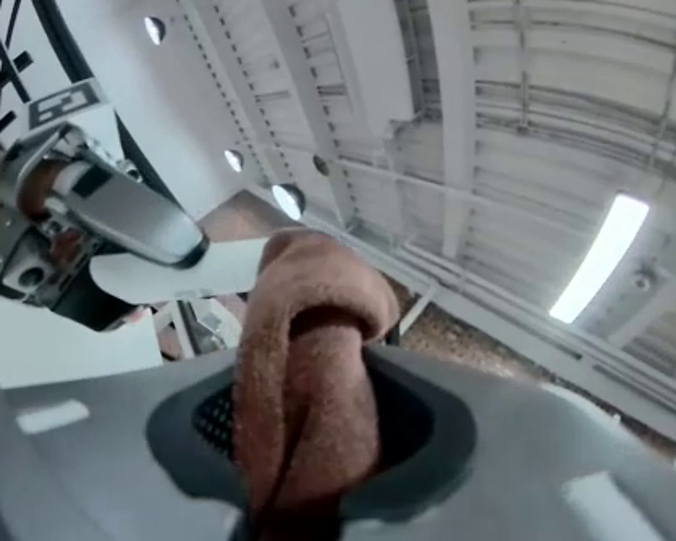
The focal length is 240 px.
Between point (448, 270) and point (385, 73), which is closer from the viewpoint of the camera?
point (385, 73)

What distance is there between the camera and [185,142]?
172.44 inches

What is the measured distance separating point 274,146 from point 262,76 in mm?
1398

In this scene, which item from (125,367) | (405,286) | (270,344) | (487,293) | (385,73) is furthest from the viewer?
(405,286)

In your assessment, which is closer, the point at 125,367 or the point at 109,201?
the point at 109,201

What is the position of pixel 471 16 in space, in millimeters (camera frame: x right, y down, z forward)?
(942, -1595, 977)

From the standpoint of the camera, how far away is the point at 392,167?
7.307 feet

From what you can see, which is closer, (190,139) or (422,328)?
(422,328)

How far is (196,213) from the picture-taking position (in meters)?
5.411

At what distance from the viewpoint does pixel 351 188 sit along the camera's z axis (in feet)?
11.621

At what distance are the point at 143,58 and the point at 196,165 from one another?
2671mm

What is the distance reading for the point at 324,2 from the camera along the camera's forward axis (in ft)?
4.356

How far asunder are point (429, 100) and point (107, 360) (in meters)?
2.384

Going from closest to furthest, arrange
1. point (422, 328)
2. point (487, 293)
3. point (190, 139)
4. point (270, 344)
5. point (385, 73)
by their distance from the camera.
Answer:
point (270, 344)
point (385, 73)
point (487, 293)
point (422, 328)
point (190, 139)

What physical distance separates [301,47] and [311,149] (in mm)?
1671

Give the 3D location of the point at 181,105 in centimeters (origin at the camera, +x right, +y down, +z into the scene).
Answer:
(-339.9, -348.9, 390.6)

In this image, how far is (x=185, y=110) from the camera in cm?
400.9

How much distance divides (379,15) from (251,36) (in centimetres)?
257.9

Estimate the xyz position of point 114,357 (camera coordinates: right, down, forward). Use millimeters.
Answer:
(-369, 166, 317)

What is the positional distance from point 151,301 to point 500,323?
10.151 feet

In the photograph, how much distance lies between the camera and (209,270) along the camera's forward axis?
0.120 meters

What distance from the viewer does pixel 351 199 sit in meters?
3.729

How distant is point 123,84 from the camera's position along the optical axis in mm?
2858
